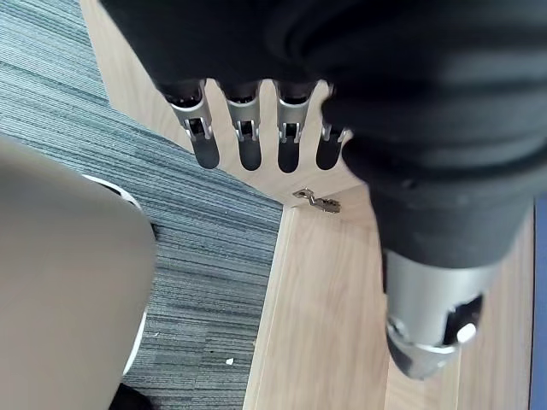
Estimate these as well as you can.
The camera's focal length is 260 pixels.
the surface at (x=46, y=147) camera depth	496 mm
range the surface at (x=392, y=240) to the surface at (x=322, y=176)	389 mm
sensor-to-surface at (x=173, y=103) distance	111 mm
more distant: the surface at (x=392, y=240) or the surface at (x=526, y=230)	The surface at (x=526, y=230)
